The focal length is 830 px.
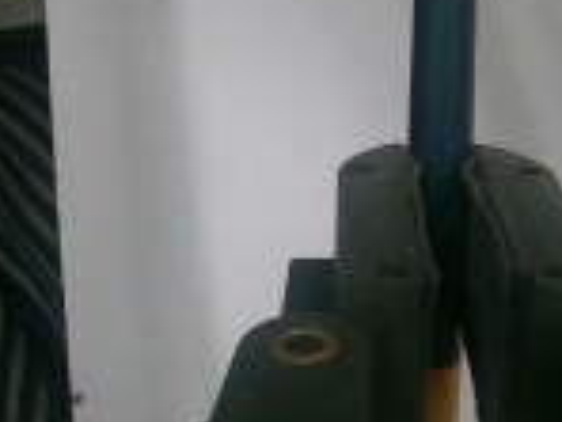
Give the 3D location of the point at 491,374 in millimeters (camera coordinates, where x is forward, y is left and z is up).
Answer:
(81, -21, -16)

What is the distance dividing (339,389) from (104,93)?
0.565ft

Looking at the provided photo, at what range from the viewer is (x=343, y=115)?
8.44 inches

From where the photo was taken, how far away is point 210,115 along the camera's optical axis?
217 millimetres

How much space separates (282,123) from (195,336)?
0.059 m

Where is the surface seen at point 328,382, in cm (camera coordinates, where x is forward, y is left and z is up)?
(6.6, -0.4, -1.3)

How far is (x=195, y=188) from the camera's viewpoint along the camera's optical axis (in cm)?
20.9

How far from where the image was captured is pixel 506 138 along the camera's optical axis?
20.8 cm

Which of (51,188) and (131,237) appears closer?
(131,237)

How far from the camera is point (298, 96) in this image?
0.217 meters

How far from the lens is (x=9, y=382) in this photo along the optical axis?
0.964ft

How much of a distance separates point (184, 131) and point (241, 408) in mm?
158

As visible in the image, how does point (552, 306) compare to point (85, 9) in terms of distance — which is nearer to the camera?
point (552, 306)

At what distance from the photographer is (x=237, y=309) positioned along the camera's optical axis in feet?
0.642

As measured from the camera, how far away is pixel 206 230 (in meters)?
0.204

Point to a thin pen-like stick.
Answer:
(442, 47)

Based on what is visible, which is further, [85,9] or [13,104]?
[13,104]
